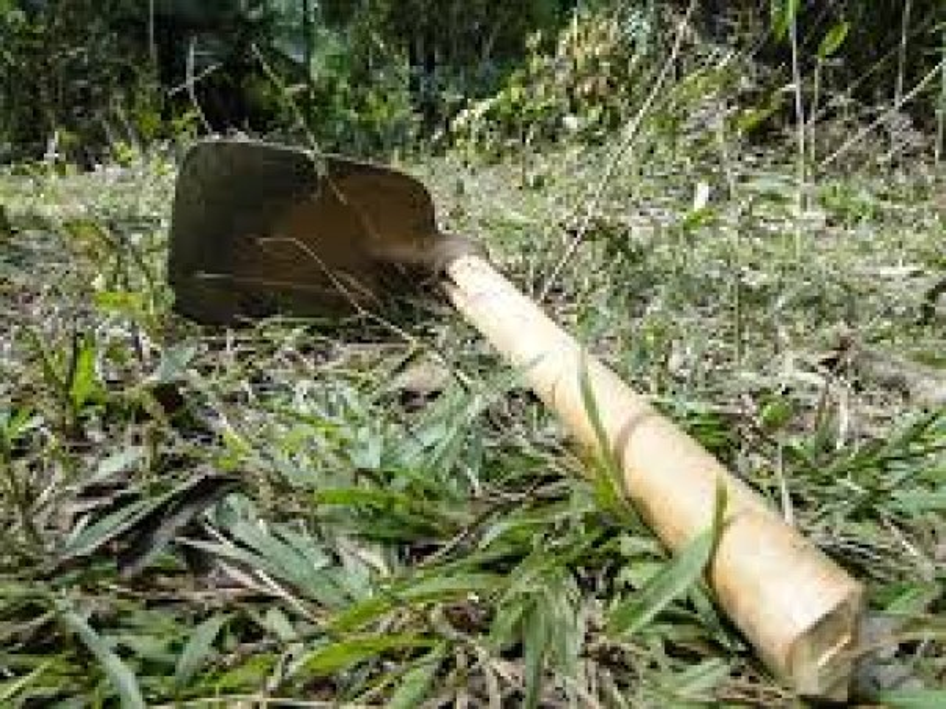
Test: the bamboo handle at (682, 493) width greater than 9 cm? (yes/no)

No.

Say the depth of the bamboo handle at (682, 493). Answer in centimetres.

99.7 cm.

